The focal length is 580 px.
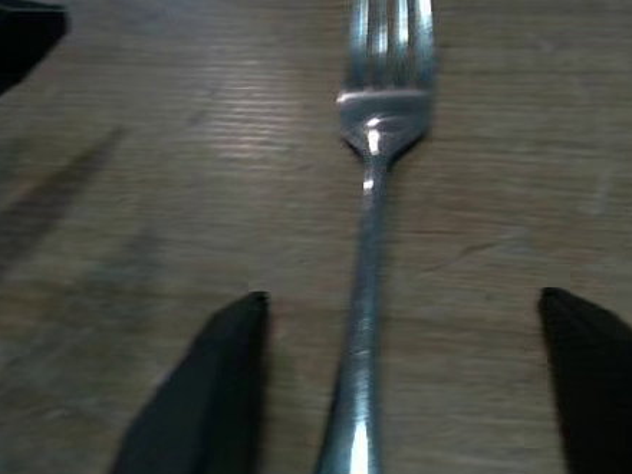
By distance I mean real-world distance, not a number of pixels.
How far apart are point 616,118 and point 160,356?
0.11 meters

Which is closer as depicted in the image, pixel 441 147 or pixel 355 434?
pixel 355 434

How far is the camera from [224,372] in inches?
3.31

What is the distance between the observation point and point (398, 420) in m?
0.10

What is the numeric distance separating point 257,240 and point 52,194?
0.180 ft

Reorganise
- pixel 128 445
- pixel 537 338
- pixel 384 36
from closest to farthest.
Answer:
pixel 128 445, pixel 537 338, pixel 384 36

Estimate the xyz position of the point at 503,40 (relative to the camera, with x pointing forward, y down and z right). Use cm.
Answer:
(15.0, -5.1, 4.9)

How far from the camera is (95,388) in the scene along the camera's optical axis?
112 mm

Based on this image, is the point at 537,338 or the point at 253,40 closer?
the point at 537,338

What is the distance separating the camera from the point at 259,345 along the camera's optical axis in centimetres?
9.9

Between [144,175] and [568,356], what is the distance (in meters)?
0.10

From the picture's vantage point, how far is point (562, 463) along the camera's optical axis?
0.09 meters

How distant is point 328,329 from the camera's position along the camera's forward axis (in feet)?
0.36

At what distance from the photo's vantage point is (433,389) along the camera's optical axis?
3.97 inches

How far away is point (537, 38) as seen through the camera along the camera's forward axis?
0.15 m

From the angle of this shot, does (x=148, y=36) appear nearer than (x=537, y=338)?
No

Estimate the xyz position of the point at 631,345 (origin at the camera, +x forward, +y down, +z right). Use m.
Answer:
(0.093, 0.018, 0.051)

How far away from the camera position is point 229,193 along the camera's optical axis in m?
0.13

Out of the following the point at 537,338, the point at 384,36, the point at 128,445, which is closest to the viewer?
the point at 128,445

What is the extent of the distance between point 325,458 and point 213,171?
0.07 metres

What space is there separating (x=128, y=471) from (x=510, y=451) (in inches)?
2.29

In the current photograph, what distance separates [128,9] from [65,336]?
112mm

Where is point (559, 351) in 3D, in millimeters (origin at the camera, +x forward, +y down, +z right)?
(98, 19, 41)
